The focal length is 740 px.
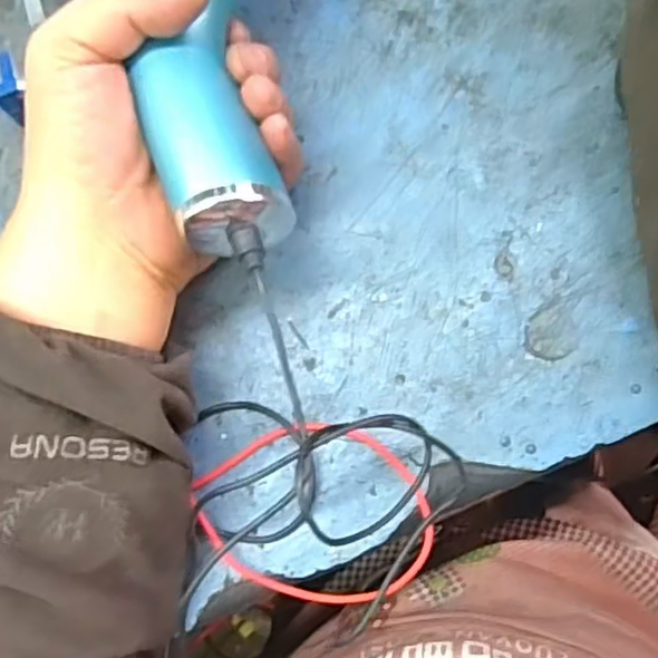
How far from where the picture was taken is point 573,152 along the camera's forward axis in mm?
360

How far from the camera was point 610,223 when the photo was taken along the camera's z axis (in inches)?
13.81

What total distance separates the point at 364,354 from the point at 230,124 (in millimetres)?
117

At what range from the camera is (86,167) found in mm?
303

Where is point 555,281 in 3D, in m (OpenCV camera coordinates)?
(0.111, -0.022, 0.348)

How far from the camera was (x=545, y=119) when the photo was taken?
14.39 inches

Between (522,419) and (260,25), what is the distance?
24.0cm

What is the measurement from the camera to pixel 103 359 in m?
0.290

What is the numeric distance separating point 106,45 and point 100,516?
181 millimetres

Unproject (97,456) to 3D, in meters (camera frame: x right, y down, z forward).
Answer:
(-0.085, 0.050, 0.293)

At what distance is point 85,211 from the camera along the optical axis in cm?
30.5

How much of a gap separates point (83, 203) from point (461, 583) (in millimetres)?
257

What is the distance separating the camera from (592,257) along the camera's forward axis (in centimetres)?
34.8

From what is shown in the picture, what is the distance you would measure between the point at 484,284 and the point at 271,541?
157 mm

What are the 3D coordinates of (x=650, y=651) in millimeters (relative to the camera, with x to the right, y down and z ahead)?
(161, 161, 342)

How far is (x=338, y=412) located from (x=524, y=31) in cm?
21.3

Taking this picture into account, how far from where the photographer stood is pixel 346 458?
346 mm

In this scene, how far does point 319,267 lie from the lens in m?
0.370
